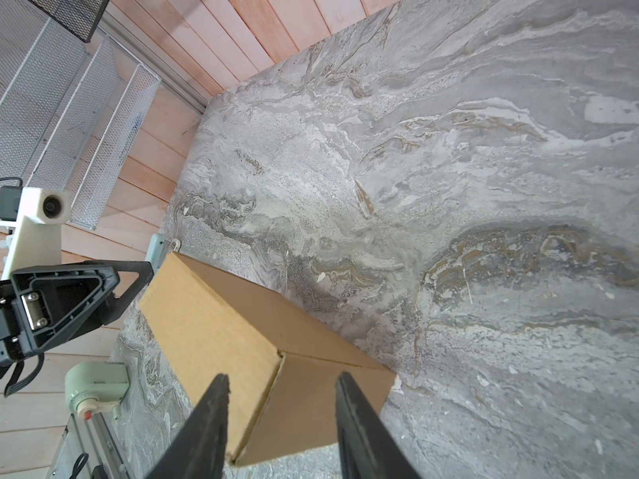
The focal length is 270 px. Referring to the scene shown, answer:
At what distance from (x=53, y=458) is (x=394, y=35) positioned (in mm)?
1017

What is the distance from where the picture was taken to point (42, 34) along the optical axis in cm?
40.7

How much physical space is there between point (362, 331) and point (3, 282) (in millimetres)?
311

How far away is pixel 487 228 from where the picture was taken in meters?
0.24

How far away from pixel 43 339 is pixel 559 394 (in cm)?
36.5

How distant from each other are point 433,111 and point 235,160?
35.3 cm

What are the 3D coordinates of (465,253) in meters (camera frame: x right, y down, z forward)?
(0.117, 0.011, 0.238)

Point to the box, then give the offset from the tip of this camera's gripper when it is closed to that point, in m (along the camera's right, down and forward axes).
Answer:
[215,323], offset (-0.048, -0.005, 0.052)

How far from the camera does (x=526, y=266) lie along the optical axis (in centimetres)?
21.4

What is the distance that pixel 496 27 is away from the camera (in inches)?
11.40

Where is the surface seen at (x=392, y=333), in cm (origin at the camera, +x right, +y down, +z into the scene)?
(6.2, 7.7, 24.7)

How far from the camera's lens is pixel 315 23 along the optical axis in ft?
1.51

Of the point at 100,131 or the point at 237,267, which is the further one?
the point at 100,131

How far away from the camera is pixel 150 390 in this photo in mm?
418

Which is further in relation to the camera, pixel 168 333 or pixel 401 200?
pixel 401 200

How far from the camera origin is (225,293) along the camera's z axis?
0.536ft

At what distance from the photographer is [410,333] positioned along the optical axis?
0.24 m

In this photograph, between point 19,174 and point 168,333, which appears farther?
point 19,174
